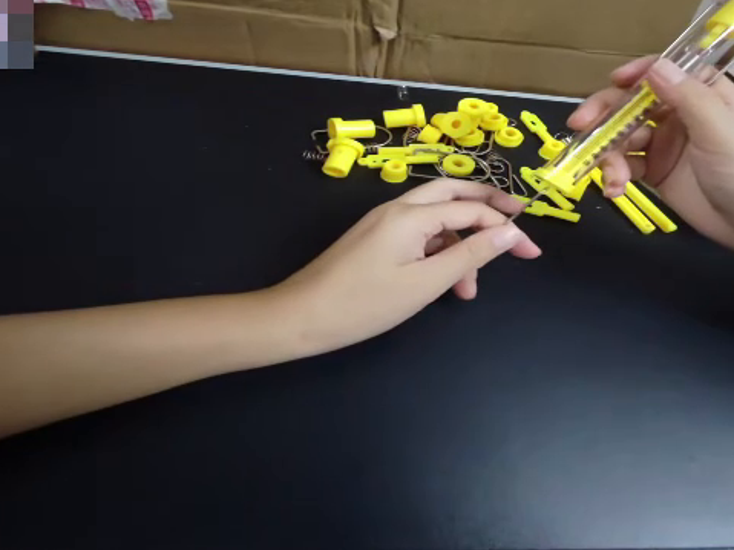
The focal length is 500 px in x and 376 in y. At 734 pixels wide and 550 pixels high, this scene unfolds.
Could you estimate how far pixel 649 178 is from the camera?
0.243 m

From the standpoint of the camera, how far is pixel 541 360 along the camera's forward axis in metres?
0.288

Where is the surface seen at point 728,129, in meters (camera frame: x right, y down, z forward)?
(0.154, -0.079, 0.182)

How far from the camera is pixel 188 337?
21.3cm

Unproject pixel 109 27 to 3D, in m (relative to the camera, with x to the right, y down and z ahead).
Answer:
(-0.201, -0.254, 0.373)

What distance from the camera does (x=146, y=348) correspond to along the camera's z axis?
0.211 m

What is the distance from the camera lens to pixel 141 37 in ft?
1.244

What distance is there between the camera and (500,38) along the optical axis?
340 mm

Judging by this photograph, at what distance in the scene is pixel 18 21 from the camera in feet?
1.128

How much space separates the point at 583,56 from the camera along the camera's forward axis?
1.143 feet

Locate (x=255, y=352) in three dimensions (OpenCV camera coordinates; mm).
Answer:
(-41, 37, 219)

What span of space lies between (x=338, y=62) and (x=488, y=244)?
10.64 inches

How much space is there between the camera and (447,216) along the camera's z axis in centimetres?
23.0
